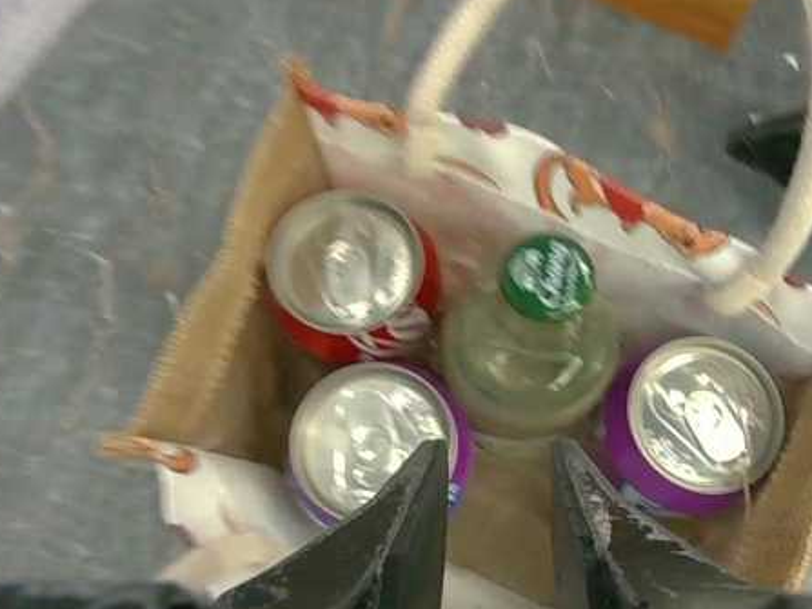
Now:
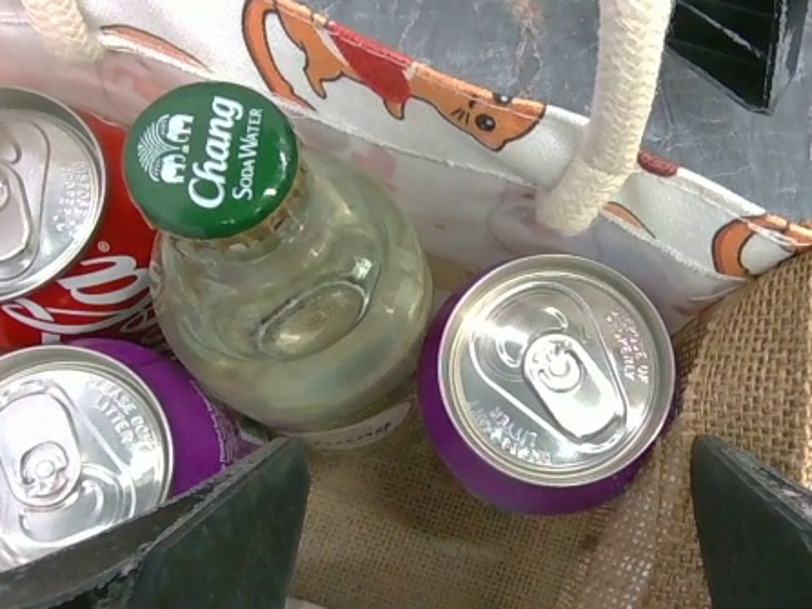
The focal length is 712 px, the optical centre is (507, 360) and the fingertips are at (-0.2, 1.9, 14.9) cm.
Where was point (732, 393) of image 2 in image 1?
out of view
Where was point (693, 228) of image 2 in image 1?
[807, 322]
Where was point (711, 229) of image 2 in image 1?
out of view
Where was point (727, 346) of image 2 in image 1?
out of view
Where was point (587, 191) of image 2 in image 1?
[744, 291]
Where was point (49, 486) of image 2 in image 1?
[375, 452]
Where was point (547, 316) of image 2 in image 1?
[702, 379]
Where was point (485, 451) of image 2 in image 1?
[654, 462]
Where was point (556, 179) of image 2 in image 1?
[724, 281]
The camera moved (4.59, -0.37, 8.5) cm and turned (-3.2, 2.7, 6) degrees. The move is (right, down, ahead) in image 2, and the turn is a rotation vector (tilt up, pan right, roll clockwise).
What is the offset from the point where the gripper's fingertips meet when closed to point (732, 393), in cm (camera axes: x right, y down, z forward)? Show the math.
In image 1: out of view, so can't triangulate
Depth by eye ≈ 14.9 cm
Right of the camera = (x - centre x) · depth / focal length = (732 - 507) · 14.9 / 712 = 4.7 cm
Down from the camera = (y - centre y) · depth / focal length = (393 - 360) · 14.9 / 712 = 0.7 cm
From the fingertips = (right, down, depth) - fingertips = (4.7, 0.7, 14.9) - (-0.2, 1.9, 14.9) = (4.9, -1.2, 0.0) cm
Between the fingers? maybe
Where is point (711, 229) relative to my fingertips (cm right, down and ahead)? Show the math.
In image 1: out of view, so can't triangulate
Depth by eye ≈ 14.6 cm
Right of the camera = (x - centre x) · depth / focal length = (711 - 507) · 14.6 / 712 = 4.2 cm
Down from the camera = (y - centre y) · depth / focal length = (229 - 360) · 14.6 / 712 = -2.7 cm
From the fingertips = (right, down, depth) - fingertips = (4.2, -2.7, 14.6) - (-0.2, 1.9, 14.9) = (4.4, -4.6, -0.3) cm
Between the fingers? no
